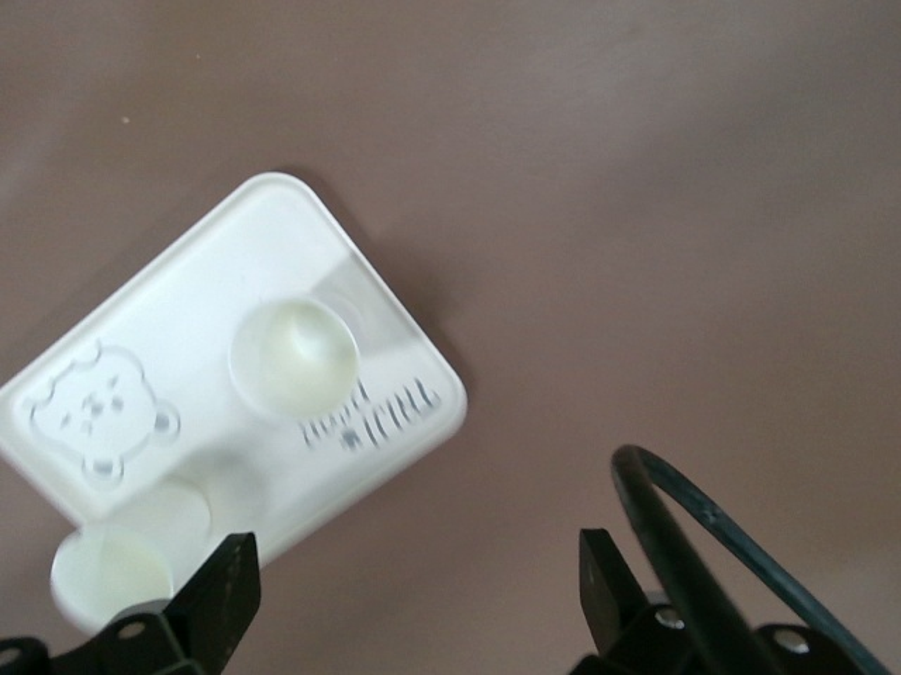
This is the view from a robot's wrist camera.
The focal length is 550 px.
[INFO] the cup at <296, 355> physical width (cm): 8.7
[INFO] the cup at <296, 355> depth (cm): 39.6
